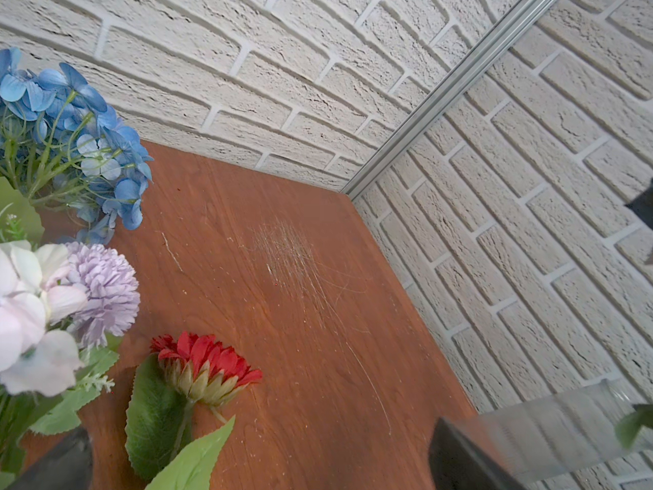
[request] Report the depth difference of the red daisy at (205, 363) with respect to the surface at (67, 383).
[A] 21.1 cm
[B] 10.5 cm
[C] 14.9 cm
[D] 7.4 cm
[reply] [C]
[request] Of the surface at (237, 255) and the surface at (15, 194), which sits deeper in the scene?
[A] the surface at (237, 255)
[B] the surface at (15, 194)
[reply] [A]
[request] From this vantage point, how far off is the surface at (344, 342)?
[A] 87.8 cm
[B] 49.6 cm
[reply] [B]
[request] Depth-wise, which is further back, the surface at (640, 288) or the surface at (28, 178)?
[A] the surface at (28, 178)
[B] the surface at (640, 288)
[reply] [B]
